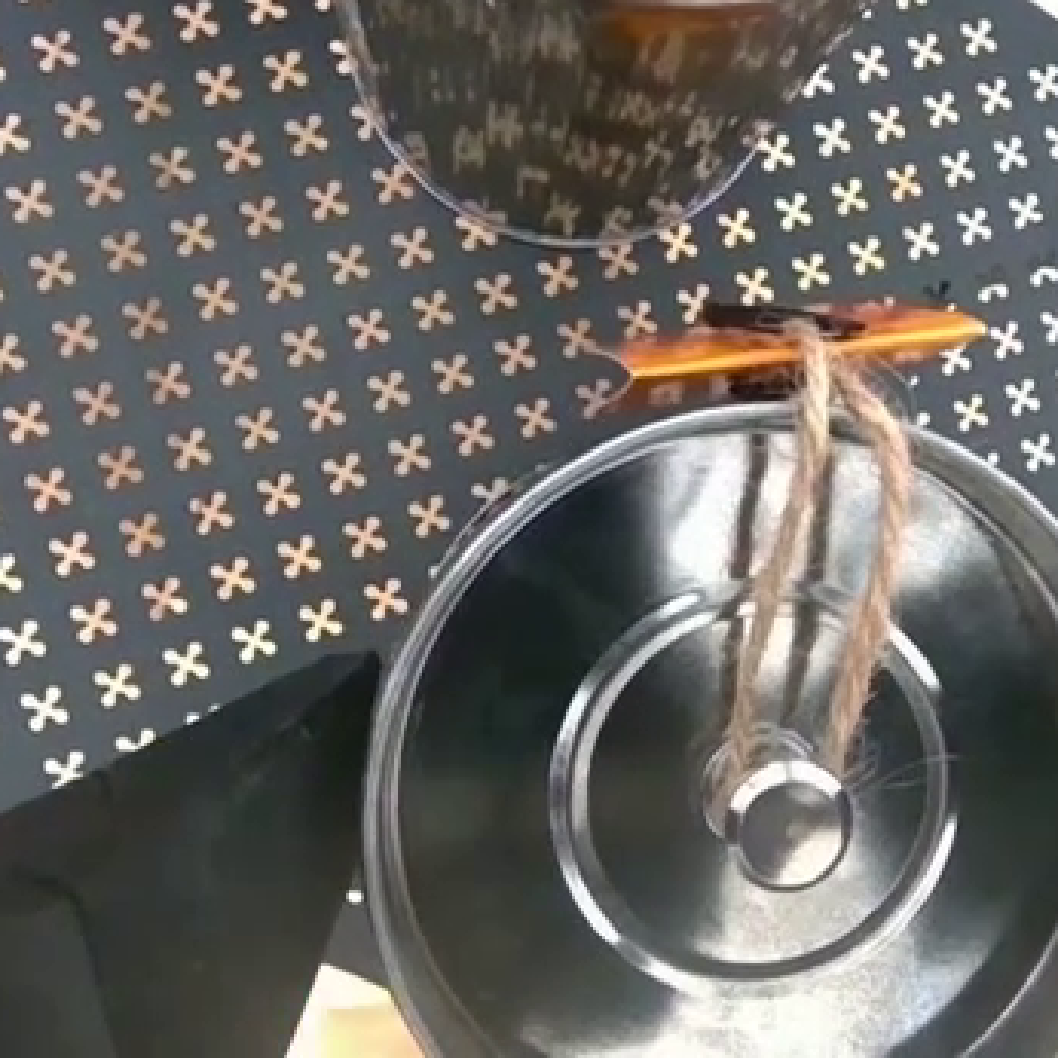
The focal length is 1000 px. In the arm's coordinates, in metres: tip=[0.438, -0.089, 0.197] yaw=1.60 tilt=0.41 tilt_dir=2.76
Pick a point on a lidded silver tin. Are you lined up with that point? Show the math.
Lidded silver tin: at (756, 710)
Spot straight below the gripper: (756, 683)
Gap right in the image ≈ -0.003 m
Gap up in the image ≈ -0.001 m
Image right, in the arm's axes = (cos(yaw), sin(yaw)) = (cos(1.60), sin(1.60)) = (-0.029, 1.000)
Image up, in the arm's axes = (-sin(yaw), cos(yaw)) = (-1.000, -0.029)
Move = gap right × image right + gap up × image up = -0.003 × (-0.029, 1.000) + (-0.001) × (-1.000, -0.029) = (0.001, -0.003) m
Target = tip + move = (0.438, -0.089) + (0.001, -0.003) = (0.439, -0.092) m
Distance to move = √(0.001² + (-0.003)²) = 0.003 m
Lined up (within 0.02 m)? 0.003 < 0.02, so yes
